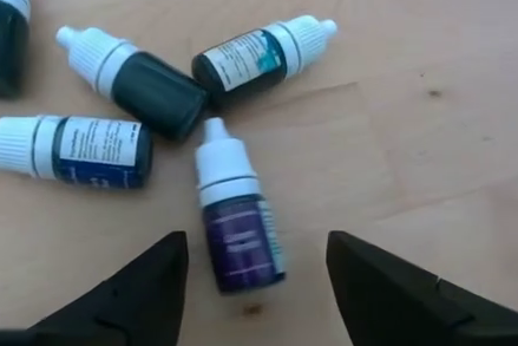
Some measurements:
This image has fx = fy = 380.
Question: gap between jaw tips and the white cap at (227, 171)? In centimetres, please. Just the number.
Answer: 2.2

